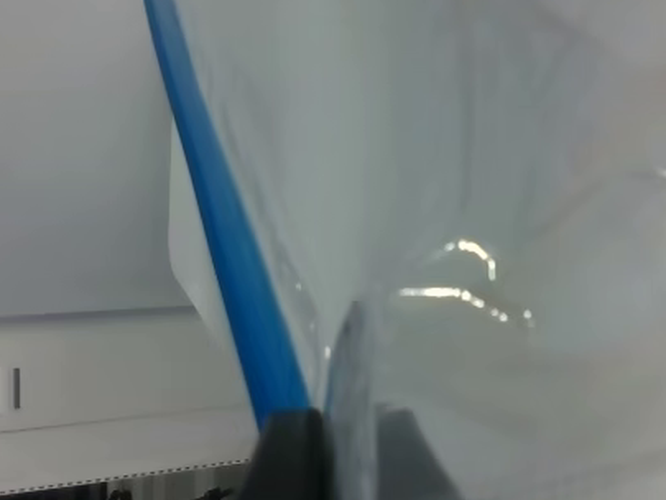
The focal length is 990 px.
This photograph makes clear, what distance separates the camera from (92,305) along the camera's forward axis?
976 millimetres

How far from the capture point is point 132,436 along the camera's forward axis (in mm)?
1615

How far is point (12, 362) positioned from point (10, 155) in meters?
0.732

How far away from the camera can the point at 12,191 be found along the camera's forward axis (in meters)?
0.862

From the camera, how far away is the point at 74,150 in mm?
855

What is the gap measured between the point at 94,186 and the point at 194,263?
4.91 inches

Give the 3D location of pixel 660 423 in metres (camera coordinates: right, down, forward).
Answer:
(0.092, 0.049, 0.285)

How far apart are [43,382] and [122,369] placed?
121 millimetres

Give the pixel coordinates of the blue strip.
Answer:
(209,188)

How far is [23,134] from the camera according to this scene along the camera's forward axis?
0.830 m

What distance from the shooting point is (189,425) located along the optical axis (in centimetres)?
165.0

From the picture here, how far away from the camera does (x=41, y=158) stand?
84.9 centimetres

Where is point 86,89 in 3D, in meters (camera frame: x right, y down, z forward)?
(-0.206, -0.134, 0.823)

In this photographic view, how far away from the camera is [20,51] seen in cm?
78.5

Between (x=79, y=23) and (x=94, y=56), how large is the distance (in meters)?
0.031
